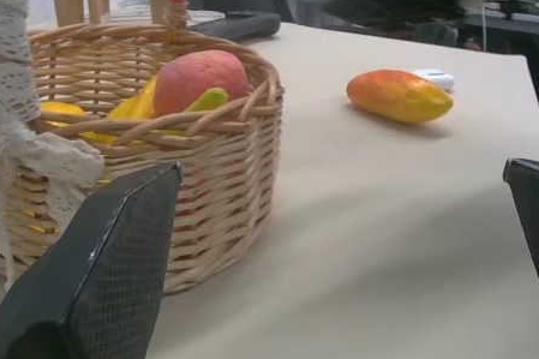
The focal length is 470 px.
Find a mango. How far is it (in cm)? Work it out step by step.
Location: (399, 95)
Edge pixels: (352, 80), (446, 111)
Span in the image = sqrt((446 - 352)^2 + (111 - 80)^2) = 99 px
Real span: about 10.9 cm
Distance = focal length * real span / span in the image = 470 * 10.9 / 99 = 51.7 cm
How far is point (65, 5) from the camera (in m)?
0.65
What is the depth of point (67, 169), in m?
0.19
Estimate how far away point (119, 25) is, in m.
0.38
